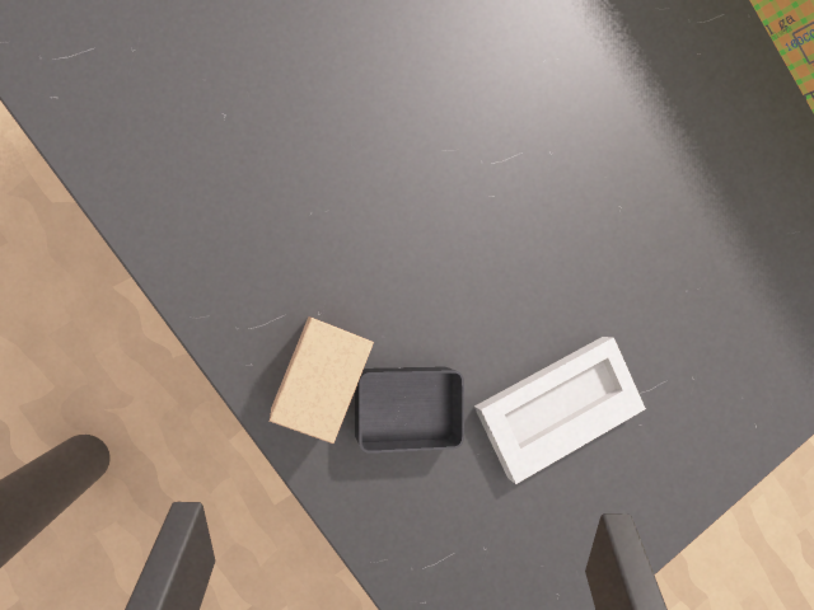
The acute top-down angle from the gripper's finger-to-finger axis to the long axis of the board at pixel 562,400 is 27 deg.
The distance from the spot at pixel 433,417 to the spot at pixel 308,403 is 11.1 centimetres.
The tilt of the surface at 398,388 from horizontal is 0 deg.
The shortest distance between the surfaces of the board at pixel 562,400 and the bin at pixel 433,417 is 1.6 centimetres.
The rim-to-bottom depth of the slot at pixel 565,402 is 1.1 centimetres.
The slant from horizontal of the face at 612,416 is 0 deg.
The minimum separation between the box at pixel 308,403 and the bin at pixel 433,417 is 0.4 centimetres.
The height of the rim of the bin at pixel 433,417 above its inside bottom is 2.6 centimetres.
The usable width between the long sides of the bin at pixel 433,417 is 5.4 centimetres.
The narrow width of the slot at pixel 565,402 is 3.0 centimetres.
